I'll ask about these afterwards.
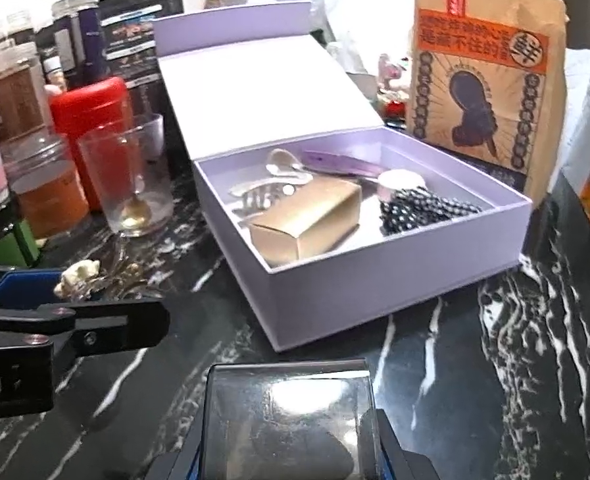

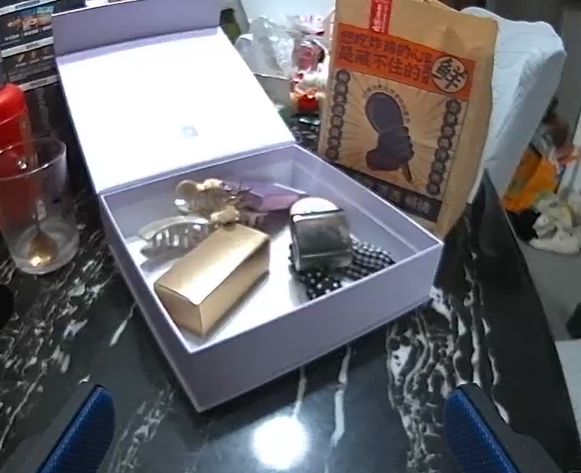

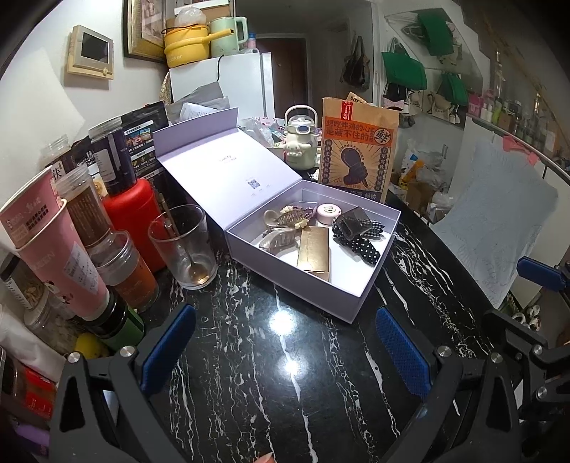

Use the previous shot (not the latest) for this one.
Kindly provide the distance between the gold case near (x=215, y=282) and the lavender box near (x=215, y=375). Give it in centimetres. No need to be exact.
8
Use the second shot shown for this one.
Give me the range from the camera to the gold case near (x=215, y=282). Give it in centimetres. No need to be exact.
34
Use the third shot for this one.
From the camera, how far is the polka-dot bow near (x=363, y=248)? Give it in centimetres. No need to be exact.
34
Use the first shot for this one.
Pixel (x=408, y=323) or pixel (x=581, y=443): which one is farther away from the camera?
pixel (x=408, y=323)
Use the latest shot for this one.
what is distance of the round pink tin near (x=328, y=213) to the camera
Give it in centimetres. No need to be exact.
42
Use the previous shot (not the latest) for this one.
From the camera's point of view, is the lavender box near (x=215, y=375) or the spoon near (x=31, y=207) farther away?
spoon
